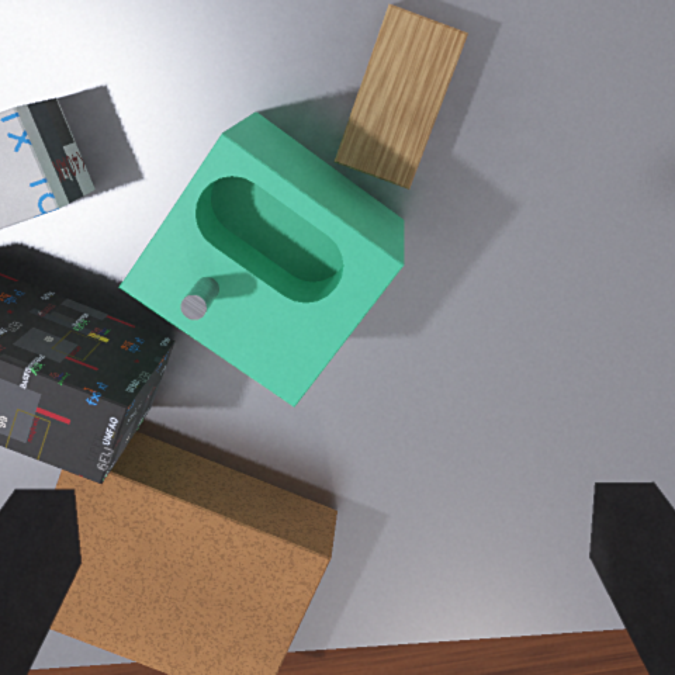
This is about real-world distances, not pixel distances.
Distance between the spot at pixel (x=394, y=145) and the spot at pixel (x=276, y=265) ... 7 cm
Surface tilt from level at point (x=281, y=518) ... 90 degrees
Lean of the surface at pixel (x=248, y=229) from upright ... 90 degrees
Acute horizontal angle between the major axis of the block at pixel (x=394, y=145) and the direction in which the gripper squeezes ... 70 degrees
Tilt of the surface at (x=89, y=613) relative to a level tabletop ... 0 degrees
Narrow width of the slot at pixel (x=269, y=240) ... 3 cm
